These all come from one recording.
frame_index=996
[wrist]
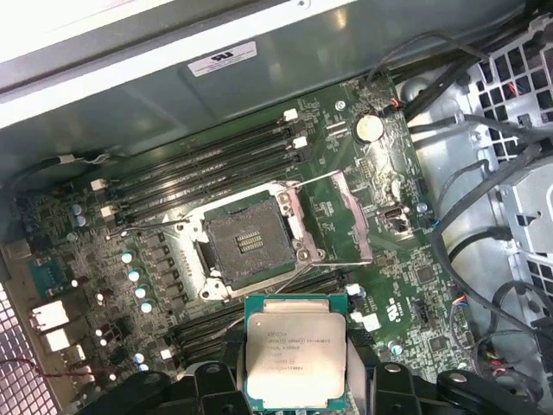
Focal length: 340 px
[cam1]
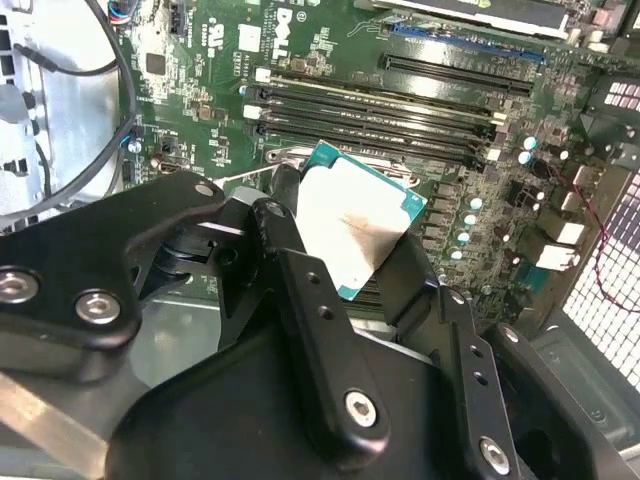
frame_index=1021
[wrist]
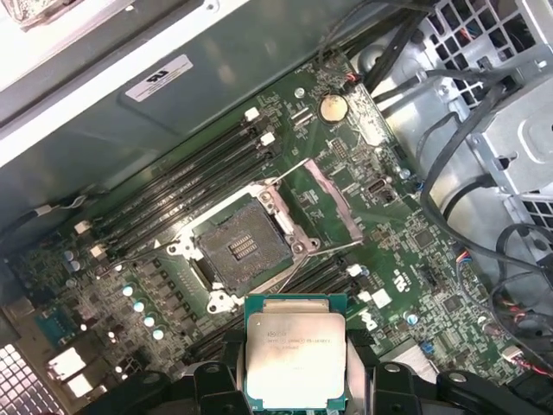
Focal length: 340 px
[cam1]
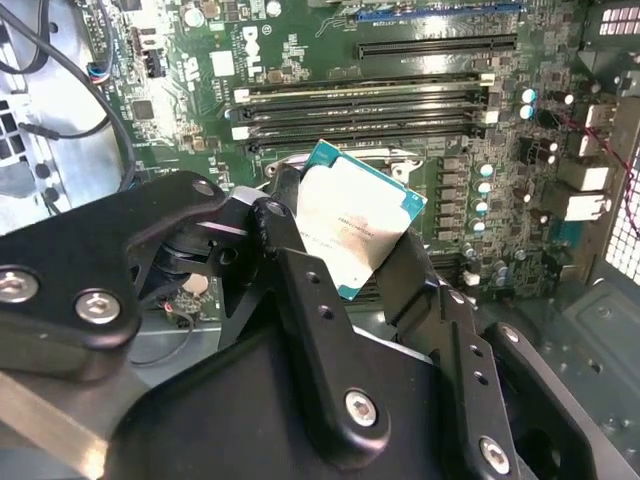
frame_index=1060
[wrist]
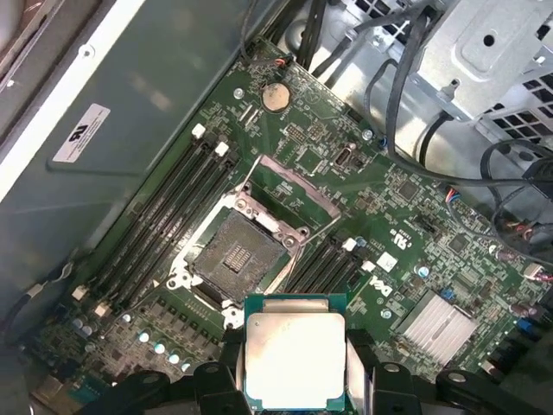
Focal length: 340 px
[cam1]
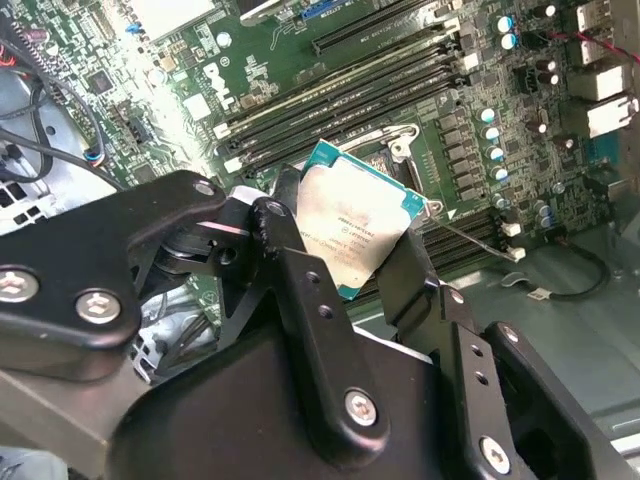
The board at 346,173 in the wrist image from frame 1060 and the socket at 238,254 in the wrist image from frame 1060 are 4 in apart.
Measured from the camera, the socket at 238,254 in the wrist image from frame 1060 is 10 in away.
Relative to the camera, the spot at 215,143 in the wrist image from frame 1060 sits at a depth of 10 in.
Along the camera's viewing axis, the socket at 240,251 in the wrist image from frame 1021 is 10 in out.
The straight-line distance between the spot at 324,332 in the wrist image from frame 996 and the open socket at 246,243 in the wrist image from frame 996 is 5 in.
